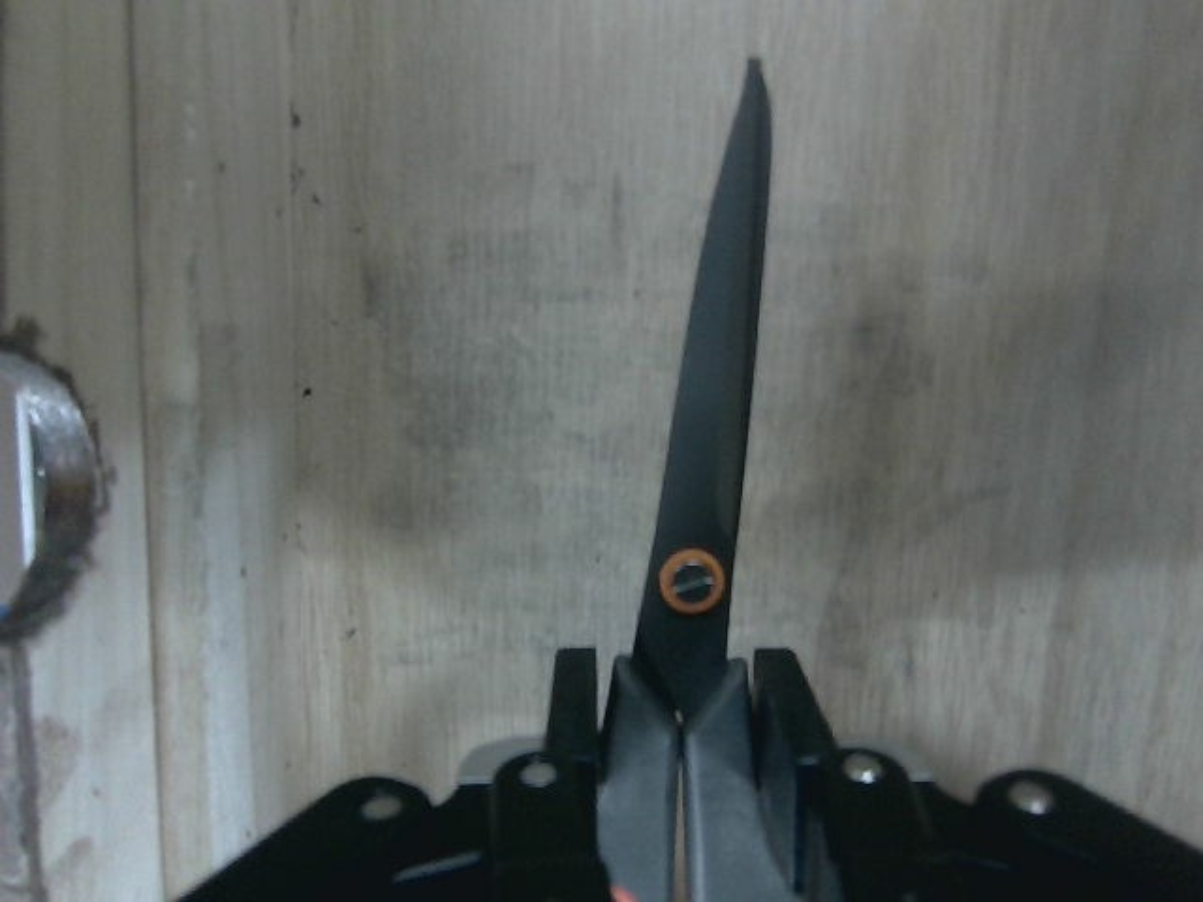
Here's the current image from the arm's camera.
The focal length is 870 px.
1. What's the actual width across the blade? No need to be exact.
It measures about 1 cm.
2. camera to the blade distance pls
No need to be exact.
The camera is 14 cm from the blade.
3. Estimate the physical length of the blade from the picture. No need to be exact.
10 cm end to end.
